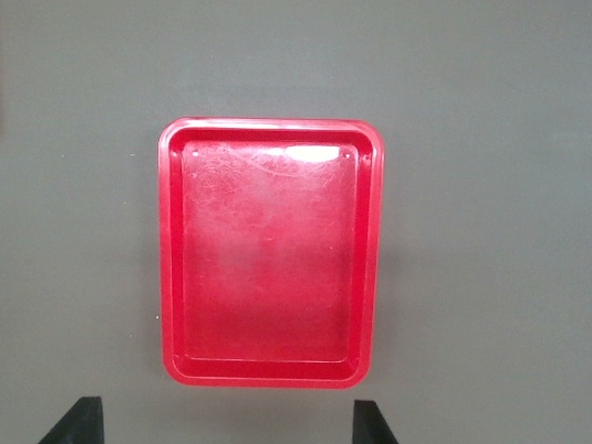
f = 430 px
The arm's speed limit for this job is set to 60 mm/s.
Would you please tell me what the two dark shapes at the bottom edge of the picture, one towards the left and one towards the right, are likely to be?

They are most likely the tips of the gripper's fingers.

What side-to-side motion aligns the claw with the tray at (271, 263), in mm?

28 right

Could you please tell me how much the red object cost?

I'm sorry, but I can't tell its price from the photo.

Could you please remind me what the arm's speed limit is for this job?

The arm's speed limit for this job is 60 mm/s.

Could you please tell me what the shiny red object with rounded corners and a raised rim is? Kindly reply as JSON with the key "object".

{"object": "tray"}

